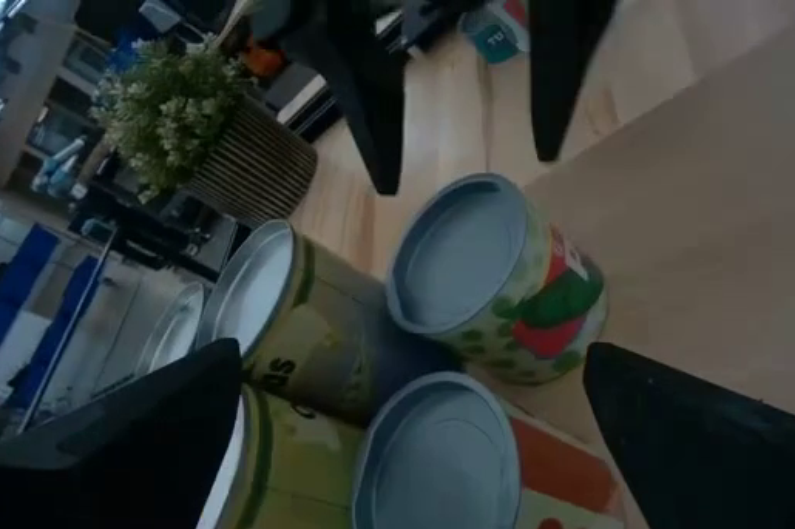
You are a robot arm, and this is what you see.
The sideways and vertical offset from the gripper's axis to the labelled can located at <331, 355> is 1.1 in left and 1.4 in down.
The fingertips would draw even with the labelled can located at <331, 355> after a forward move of 2.8 in.
